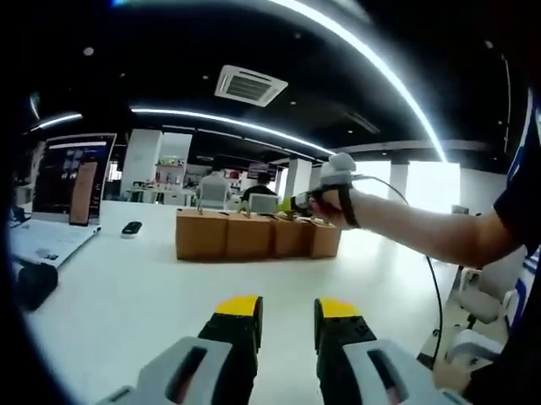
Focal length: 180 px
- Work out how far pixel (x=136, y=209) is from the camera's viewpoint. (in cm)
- Close to 63.8 cm.
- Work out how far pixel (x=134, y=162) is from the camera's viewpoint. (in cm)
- Close to 337.1 cm.
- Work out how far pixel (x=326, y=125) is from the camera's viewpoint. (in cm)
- Close to 346.5 cm.
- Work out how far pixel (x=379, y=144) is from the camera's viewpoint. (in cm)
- Close to 374.3 cm.
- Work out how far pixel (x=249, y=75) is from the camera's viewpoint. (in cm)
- Close to 176.0 cm.
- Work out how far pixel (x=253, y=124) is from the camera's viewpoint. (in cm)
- Close to 368.4 cm.
